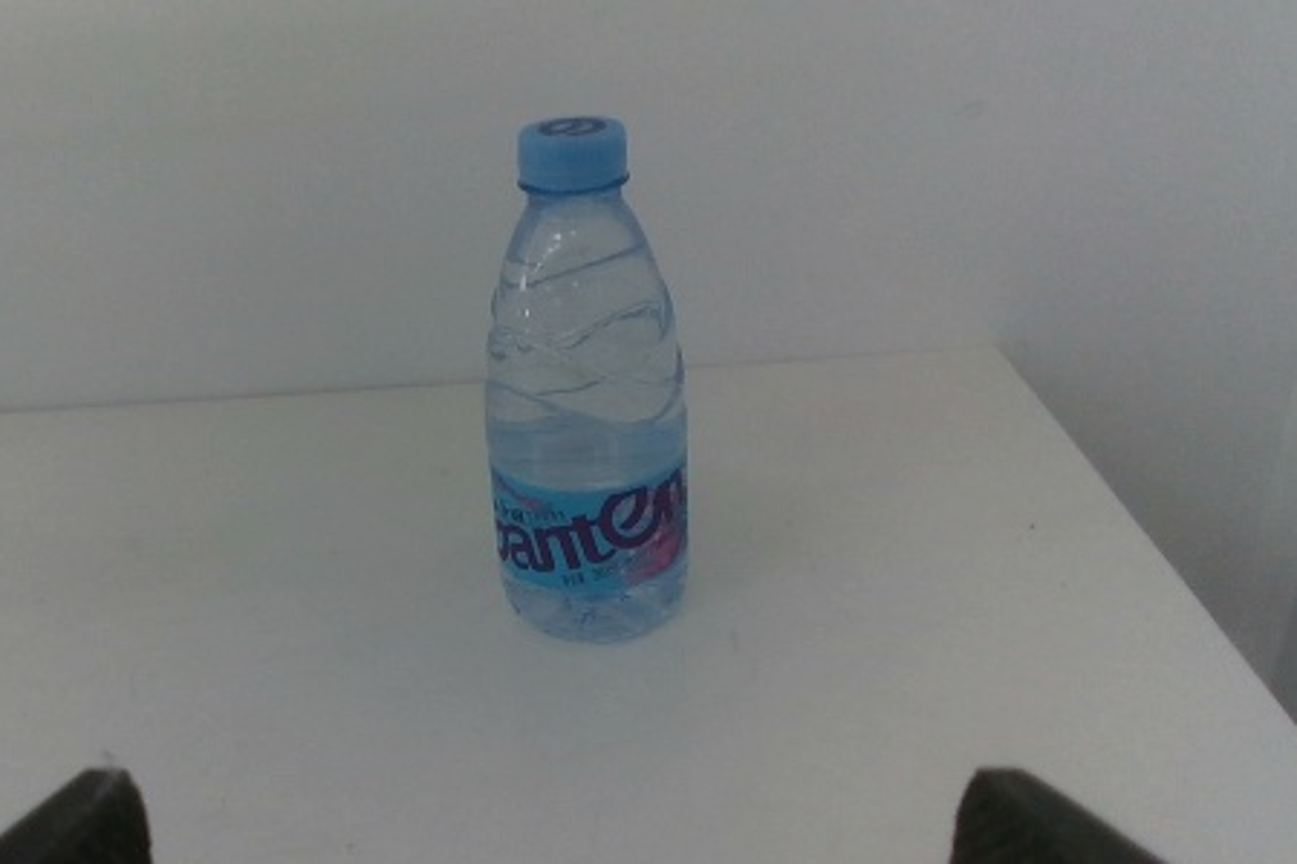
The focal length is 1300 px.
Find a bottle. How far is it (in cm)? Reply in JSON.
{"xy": [584, 371], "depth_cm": 39.1}
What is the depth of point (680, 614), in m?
0.453
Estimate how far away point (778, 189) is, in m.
0.599
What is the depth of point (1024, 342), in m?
0.635
